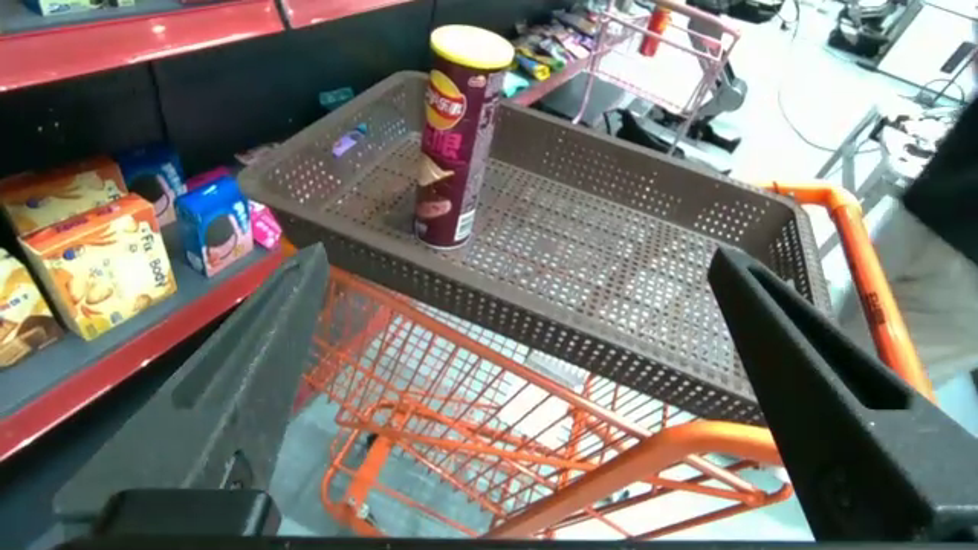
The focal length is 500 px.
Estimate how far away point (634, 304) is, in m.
0.520
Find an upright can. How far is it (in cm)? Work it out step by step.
Pixel: (457, 138)
Endpoints: (422, 134), (490, 140)
Size in the image = sqrt((490 - 422)^2 + (140 - 134)^2) = 68 px
True size ≈ 6.3 cm
Distance from the camera = focal length * true size / size in the image = 500 * 6.3 / 68 = 46.3 cm
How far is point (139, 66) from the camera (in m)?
0.729
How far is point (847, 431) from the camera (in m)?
0.077
